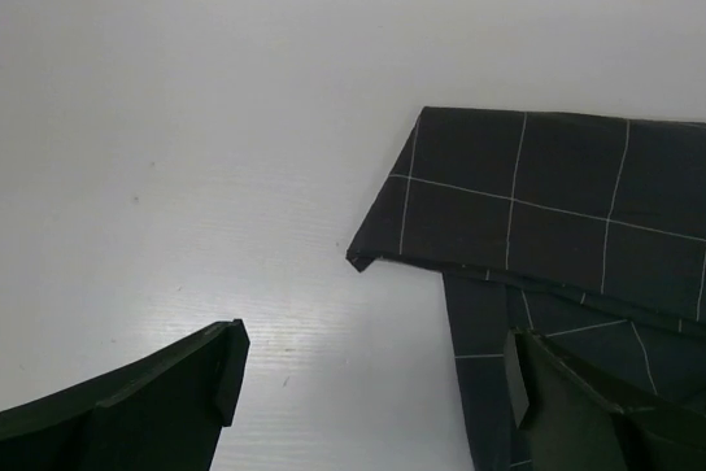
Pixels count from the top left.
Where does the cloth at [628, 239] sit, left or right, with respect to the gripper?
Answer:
right
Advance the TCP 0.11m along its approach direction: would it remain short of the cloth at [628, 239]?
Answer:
yep
